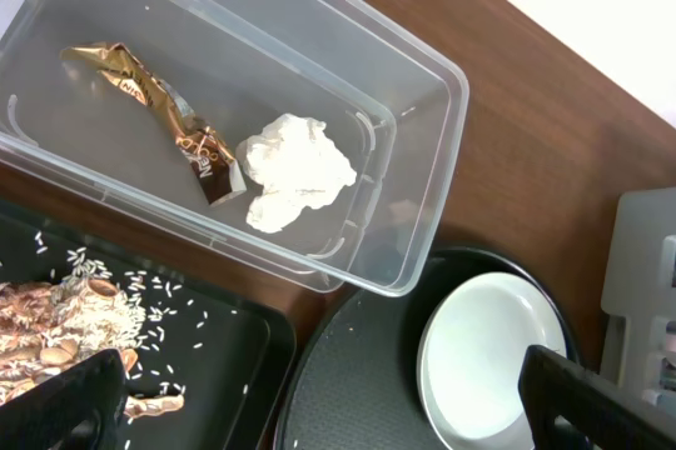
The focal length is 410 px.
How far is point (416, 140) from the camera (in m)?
0.348
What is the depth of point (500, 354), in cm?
42.6
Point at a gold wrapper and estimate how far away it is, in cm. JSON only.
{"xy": [213, 161], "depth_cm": 30.8}
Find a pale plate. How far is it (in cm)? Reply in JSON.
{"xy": [493, 318], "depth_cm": 42.7}
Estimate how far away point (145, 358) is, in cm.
30.2
